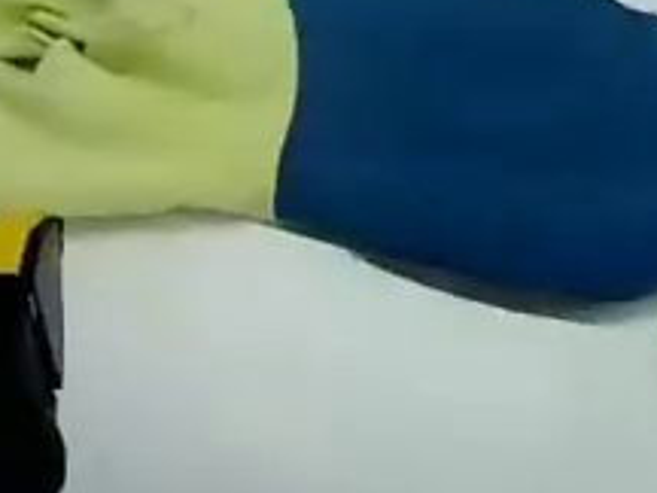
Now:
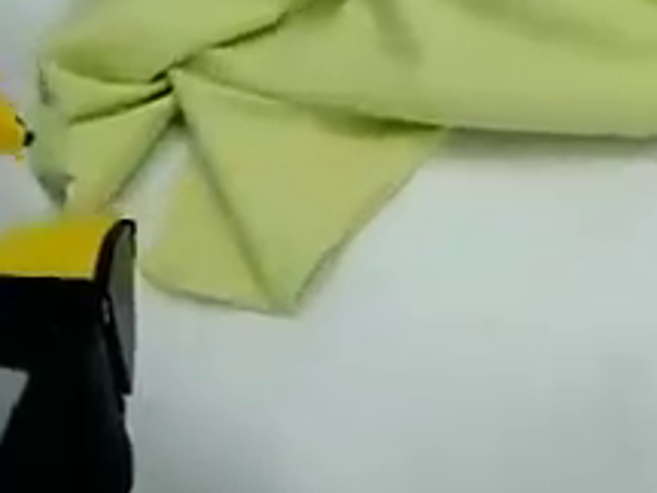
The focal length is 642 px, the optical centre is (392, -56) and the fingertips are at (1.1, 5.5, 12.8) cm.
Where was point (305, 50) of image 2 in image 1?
out of view
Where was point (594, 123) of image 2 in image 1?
[109, 206]
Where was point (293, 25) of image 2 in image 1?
out of view
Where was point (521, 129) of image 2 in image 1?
[58, 216]
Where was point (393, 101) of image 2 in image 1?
out of view
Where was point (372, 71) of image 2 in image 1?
out of view
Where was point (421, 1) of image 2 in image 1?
out of view
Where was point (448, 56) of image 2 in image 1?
[2, 165]
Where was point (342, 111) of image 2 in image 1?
out of view
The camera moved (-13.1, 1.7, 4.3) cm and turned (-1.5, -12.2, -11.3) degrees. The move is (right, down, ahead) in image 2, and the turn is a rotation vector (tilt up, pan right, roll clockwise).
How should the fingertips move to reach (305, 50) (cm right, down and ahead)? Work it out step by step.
In image 1: out of view, so can't triangulate
Depth ≈ 21.1 cm
Right of the camera = (x − centre x) × depth ÷ focal length = (305 − 392) × 21.1 ÷ 642 = -2.9 cm
Down from the camera = (y − centre y) × depth ÷ focal length = (50 − (-56)) × 21.1 ÷ 642 = 3.5 cm
From the fingertips = (right, down, depth) − fingertips = (-2.9, 3.5, 21.1) − (1.1, 5.5, 12.8) = (-4.0, -2.0, 8.3) cm
Between the fingers? no
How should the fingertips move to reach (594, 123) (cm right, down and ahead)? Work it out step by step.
In image 1: (109, 206)
Lens distortion: too large to triangulate
Depth ≈ 17.4 cm
Right of the camera ≈ 5.8 cm
Down from the camera ≈ 5.2 cm
From the fingertips = (right, down, depth) − fingertips = (5.8, 5.2, 17.4) − (1.1, 5.5, 12.8) = (4.7, -0.3, 4.6) cm
Between the fingers? no
